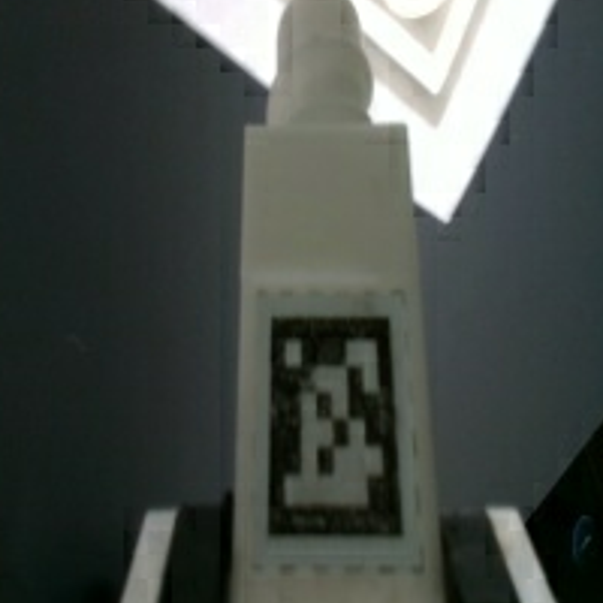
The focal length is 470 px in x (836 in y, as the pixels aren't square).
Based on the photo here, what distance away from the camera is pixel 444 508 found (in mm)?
318

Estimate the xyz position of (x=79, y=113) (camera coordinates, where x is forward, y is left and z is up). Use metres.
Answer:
(0.220, 0.103, 0.049)

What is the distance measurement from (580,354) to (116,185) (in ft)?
0.836

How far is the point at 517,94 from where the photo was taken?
0.706ft

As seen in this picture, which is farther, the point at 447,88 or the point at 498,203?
the point at 498,203

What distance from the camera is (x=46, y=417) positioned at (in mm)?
293

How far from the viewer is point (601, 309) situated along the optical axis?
258 mm

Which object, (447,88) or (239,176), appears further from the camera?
(239,176)

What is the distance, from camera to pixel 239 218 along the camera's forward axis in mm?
240

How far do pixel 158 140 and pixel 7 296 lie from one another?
10.7 centimetres

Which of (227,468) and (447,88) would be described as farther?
(227,468)

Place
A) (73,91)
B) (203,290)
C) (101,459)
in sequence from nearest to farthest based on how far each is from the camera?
(73,91) → (203,290) → (101,459)

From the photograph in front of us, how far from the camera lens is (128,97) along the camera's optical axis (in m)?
0.217

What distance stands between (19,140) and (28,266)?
4.4 centimetres

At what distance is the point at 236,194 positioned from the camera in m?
0.235

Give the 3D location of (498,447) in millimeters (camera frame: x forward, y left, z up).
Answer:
(297, -122, -51)

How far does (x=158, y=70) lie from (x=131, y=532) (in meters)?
0.199

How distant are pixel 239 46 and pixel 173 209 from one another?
3.07 inches

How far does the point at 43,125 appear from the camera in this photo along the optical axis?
22.2 cm

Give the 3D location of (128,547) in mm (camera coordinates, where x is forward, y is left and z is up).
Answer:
(340, 123, -98)

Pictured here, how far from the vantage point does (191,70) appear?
0.212 meters

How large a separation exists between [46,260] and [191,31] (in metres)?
0.111

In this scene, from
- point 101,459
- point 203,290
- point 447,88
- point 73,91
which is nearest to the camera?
point 447,88
